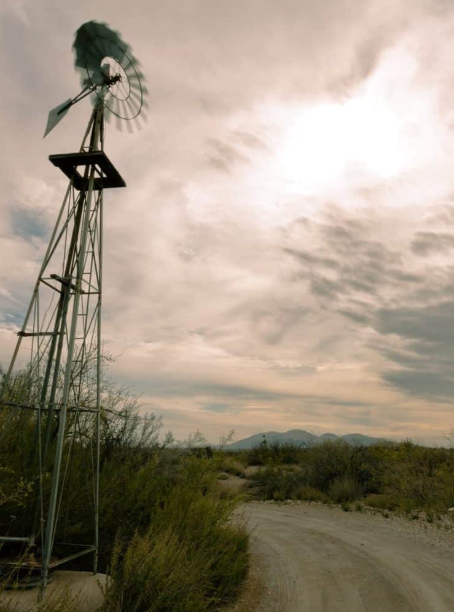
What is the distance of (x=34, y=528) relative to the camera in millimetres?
6717

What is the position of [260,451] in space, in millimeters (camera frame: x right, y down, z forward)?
(1937, 8324, 27161)

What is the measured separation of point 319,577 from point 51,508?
5059 millimetres

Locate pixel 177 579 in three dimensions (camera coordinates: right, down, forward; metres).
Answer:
(-0.61, 3.39, 5.88)

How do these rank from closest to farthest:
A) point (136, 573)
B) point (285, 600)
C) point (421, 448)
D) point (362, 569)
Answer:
point (136, 573), point (285, 600), point (362, 569), point (421, 448)

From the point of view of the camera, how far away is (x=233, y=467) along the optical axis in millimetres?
24694

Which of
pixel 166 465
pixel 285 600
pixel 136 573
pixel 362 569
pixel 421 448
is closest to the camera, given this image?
pixel 136 573

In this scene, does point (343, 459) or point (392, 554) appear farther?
point (343, 459)

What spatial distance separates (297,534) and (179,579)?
6.87 meters

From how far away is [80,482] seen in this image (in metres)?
8.57

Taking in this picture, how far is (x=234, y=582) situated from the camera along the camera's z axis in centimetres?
771

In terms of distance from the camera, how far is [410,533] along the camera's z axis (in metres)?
11.9

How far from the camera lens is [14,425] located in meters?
8.97

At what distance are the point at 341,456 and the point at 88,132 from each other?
17.5 metres

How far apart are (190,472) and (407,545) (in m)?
5.21

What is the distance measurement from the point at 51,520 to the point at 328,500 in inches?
527

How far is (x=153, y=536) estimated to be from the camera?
735cm

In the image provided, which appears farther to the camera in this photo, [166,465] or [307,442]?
[307,442]

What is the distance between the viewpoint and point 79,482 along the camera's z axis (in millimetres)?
8459

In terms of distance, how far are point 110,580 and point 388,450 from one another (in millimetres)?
18897

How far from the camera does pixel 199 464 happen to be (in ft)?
37.9

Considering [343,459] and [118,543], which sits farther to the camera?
[343,459]

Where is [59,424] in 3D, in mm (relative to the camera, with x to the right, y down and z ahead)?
(-2235, 1587, 6337)
